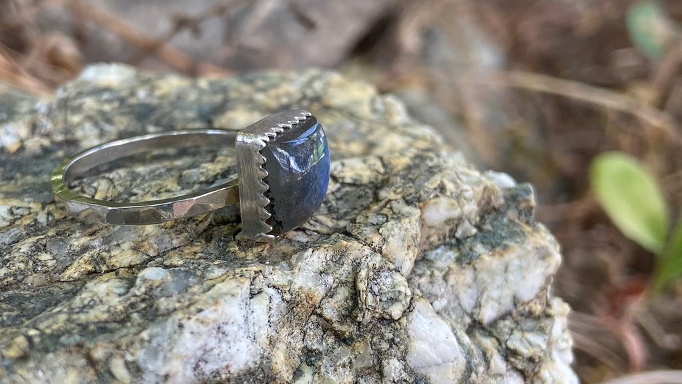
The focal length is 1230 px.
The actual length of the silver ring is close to 2.6 centimetres.
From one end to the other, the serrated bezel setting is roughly 1.2 centimetres.
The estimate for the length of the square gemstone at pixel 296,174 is 1.1 centimetres.
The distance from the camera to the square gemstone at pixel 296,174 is 11.4 centimetres.
